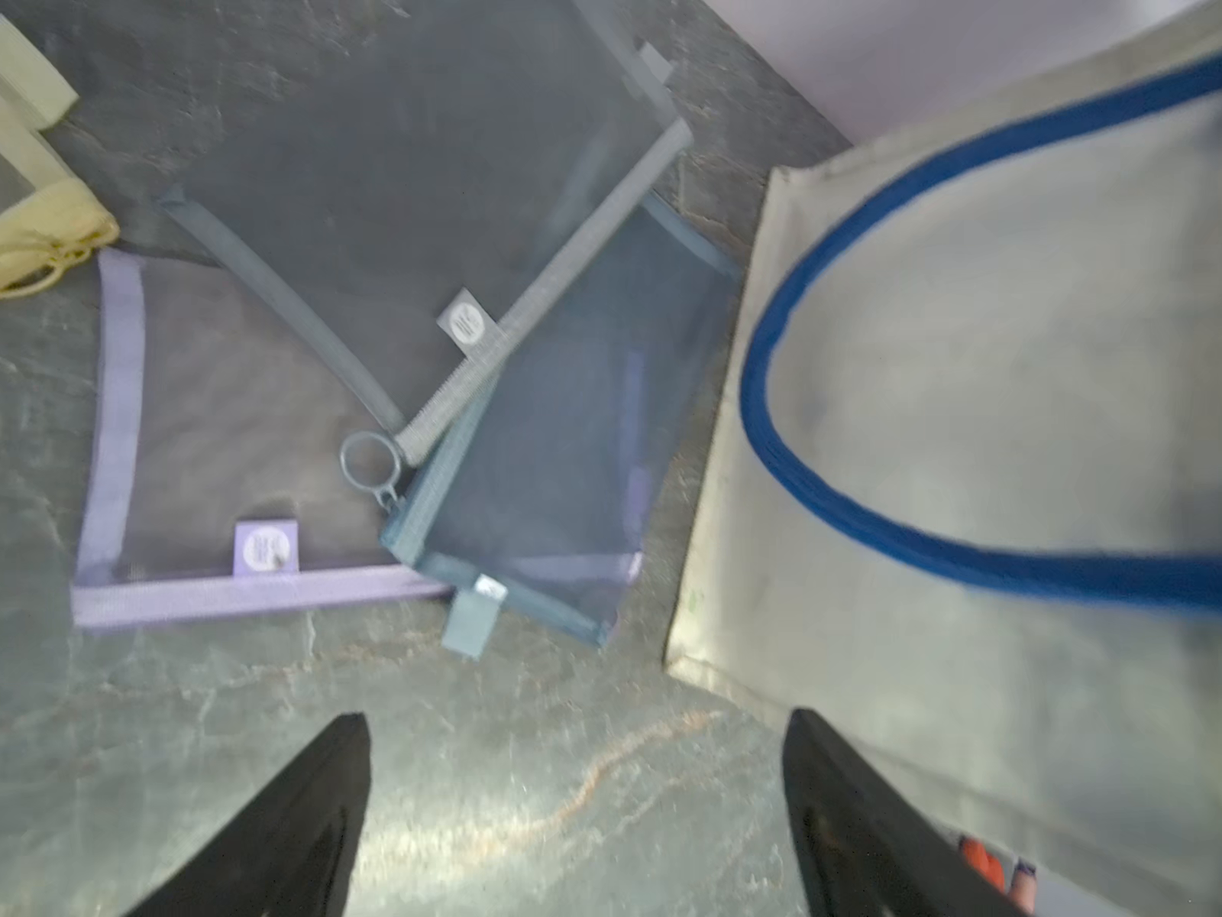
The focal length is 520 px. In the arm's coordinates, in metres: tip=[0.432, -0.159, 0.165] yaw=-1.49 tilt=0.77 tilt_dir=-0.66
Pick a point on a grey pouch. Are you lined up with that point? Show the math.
Grey pouch: pixel (396, 184)
Where the gripper would land if lowered straight down: (377, 603)
Error right in the image: about 0.003 m
Error up in the image: about 0.168 m
Image right, in the arm's axes = (cos(yaw), sin(yaw)) = (cos(-1.49), sin(-1.49)) = (0.081, -0.997)
Image up, in the arm's axes = (-sin(yaw), cos(yaw)) = (0.997, 0.081)
Move = error right * image right + error up * image up = 0.003 * (0.081, -0.997) + 0.168 * (0.997, 0.081) = (0.168, 0.011) m
Goal = tip + move = (0.432, -0.159) + (0.168, 0.011) = (0.600, -0.148) m
Distance to move = sqrt(0.168^2 + 0.011^2) = 0.168 m
Lined up (within 0.02 m)? 0.168 >= 0.02, so no
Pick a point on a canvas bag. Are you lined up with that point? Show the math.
Canvas bag: pixel (976, 396)
Where the gripper would land if lowered straight down: (377, 603)
Error right in the image: about 0.169 m
Error up in the image: about 0.075 m
Image right, in the arm's axes = (cos(yaw), sin(yaw)) = (cos(-1.49), sin(-1.49)) = (0.081, -0.997)
Image up, in the arm's axes = (-sin(yaw), cos(yaw)) = (0.997, 0.081)
Move = error right * image right + error up * image up = 0.169 * (0.081, -0.997) + 0.075 * (0.997, 0.081) = (0.088, -0.162) m
Goal = tip + move = (0.432, -0.159) + (0.088, -0.162) = (0.520, -0.321) m
Distance to move = sqrt(0.088^2 + (-0.162)^2) = 0.184 m
Lined up (within 0.02 m)? 0.184 >= 0.02, so no
